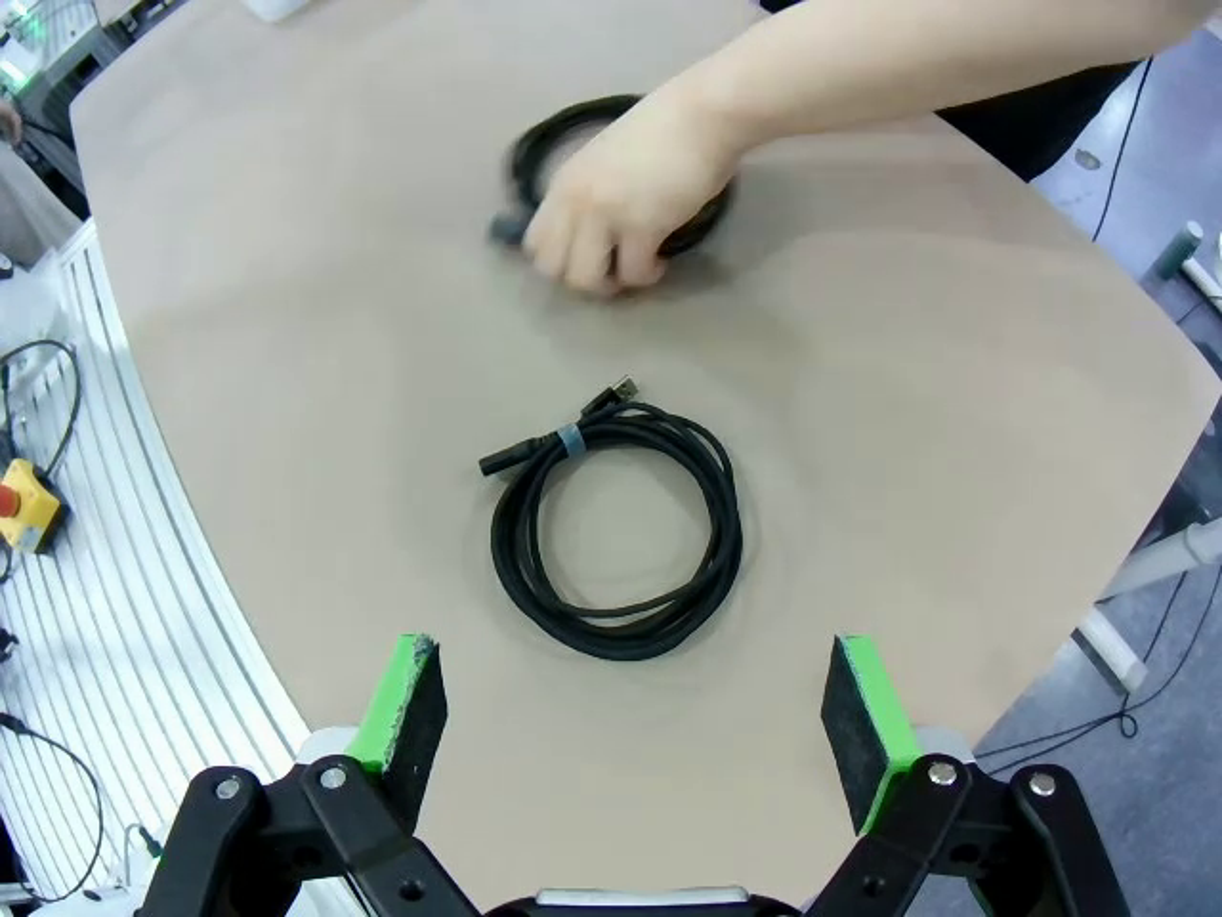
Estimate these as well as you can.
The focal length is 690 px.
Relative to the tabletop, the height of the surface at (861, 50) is 140 mm.
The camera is 358 mm above the tabletop.
